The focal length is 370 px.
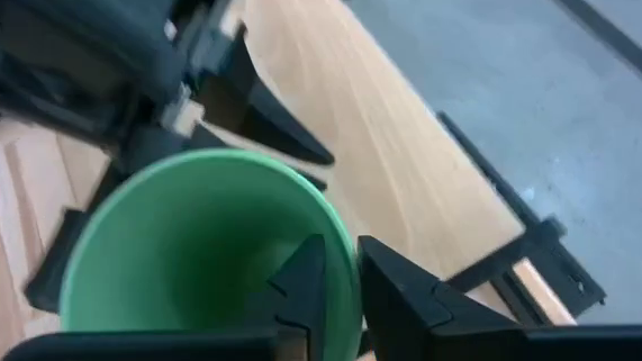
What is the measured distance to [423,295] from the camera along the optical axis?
0.071 meters

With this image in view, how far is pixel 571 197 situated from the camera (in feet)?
3.742

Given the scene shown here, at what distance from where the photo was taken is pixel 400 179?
0.240m

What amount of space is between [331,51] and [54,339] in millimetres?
274

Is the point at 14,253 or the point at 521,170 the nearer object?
the point at 14,253

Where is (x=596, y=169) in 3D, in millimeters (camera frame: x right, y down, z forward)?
(868, -35, 1161)

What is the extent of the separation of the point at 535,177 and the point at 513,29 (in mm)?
573

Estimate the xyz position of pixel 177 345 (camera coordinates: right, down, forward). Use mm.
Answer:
(-14, 16, 34)

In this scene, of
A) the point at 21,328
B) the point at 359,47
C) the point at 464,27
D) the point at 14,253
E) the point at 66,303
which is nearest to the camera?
the point at 66,303

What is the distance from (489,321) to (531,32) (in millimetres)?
1585

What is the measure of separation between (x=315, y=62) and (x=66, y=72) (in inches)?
7.19

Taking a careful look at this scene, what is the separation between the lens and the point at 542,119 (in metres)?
1.233

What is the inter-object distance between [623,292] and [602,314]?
0.090 m

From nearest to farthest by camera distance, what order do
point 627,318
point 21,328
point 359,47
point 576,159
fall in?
point 359,47 < point 21,328 < point 627,318 < point 576,159

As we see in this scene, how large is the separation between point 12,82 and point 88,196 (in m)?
0.353

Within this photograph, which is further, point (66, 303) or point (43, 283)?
point (43, 283)

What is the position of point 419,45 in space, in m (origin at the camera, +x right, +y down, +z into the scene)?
(0.366, -0.501, 1.375)

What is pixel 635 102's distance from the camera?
121.8cm

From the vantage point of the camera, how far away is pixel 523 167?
1.189 meters

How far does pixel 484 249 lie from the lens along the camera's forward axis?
0.220m

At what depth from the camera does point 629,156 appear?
116.1cm

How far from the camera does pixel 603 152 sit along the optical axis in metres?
1.176
